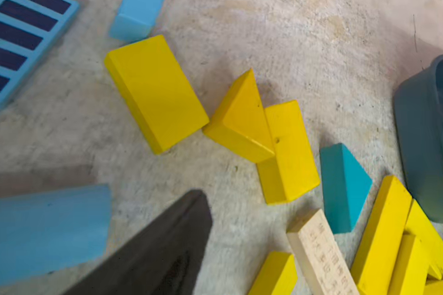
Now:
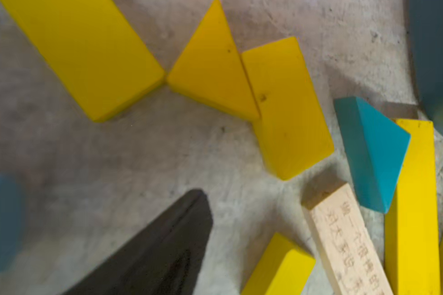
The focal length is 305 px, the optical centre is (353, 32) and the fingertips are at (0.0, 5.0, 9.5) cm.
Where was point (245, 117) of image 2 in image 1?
[255, 158]
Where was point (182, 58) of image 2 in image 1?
[230, 108]
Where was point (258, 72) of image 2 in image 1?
[275, 123]
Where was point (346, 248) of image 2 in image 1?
[323, 258]
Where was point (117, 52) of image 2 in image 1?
[181, 102]
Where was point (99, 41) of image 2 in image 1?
[170, 93]
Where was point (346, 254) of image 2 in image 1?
[324, 263]
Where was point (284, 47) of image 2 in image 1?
[290, 106]
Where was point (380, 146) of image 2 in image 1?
[350, 181]
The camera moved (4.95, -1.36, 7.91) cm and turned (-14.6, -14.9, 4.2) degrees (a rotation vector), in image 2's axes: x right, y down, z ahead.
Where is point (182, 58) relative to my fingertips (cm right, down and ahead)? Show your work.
Same point in image 1: (230, 108)
Lens distortion: small
Without the rotation = (230, 108) rotated by (14.6, 14.9, -4.2) degrees = (320, 31)
Shift in x = 320 − 182 = 138 px
Pixels from centre = 320 − 353 = -33 px
Depth = (focal length × move right − pixels from centre × move ahead) ÷ shift = (305 × 4.95 − (-33) × 7.91) ÷ 138 = (1509.75 − (-261.03)) ÷ 138 = 1770.78 ÷ 138 = 12.8 cm
Right of the camera = (x − centre x) × depth ÷ focal length = (182 − 353) × 12.8 ÷ 305 = -7.2 cm
Down from the camera = (y − centre y) × depth ÷ focal length = (58 − 32) × 12.8 ÷ 305 = 1.1 cm
Offset = (right, down, depth) − fingertips = (-7.2, 1.1, 12.8) − (0.0, 5.0, 9.5) = (-7.2, -3.9, 3.3) cm
Between the fingers? no
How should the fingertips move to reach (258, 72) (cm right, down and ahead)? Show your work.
Same point in image 1: (275, 123)
Lens distortion: small
Without the rotation = (275, 123) rotated by (14.6, 14.9, -4.2) degrees = (361, 43)
Shift in x = 361 − 258 = 103 px
Pixels from centre = 361 − 353 = 8 px
Depth = (focal length × move right − pixels from centre × move ahead) ÷ shift = (305 × 4.95 − 8 × 7.91) ÷ 103 = (1509.75 − 63.28) ÷ 103 = 1446.47 ÷ 103 = 14.0 cm
Right of the camera = (x − centre x) × depth ÷ focal length = (258 − 353) × 14.0 ÷ 305 = -4.4 cm
Down from the camera = (y − centre y) × depth ÷ focal length = (72 − 32) × 14.0 ÷ 305 = 1.8 cm
Offset = (right, down, depth) − fingertips = (-4.4, 1.8, 14.0) − (0.0, 5.0, 9.5) = (-4.4, -3.2, 4.5) cm
Between the fingers? no
